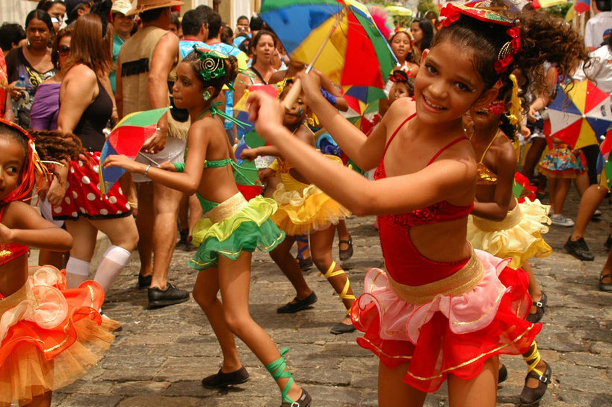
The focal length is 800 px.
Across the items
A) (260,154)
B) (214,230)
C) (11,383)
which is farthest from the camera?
(260,154)

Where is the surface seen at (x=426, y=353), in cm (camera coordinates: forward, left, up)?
(297, -45, -56)

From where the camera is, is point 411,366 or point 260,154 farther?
point 260,154

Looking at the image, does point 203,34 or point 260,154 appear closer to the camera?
point 260,154

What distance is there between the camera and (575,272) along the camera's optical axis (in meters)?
7.83

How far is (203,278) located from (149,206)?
243cm

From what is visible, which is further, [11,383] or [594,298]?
[594,298]

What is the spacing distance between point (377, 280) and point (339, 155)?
5.64m

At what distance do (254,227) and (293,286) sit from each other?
8.26ft

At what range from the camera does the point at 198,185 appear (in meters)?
4.40

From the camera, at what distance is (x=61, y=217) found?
5922 mm

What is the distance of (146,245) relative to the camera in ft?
23.0

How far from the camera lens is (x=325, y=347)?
18.2 feet

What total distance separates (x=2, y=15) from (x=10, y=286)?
27.9 ft

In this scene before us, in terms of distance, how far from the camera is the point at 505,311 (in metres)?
3.05

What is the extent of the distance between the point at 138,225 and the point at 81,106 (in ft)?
4.56

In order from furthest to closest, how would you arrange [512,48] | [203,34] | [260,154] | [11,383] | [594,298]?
1. [203,34]
2. [594,298]
3. [260,154]
4. [11,383]
5. [512,48]

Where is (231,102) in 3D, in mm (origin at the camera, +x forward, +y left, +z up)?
(8993, 847, 1140)

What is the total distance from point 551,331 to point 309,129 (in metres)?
2.42

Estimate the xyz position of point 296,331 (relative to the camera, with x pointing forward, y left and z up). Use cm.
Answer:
(596, 7, -96)

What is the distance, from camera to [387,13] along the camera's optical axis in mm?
3499

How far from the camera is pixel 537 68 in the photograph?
11.1ft

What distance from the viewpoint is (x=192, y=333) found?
590cm
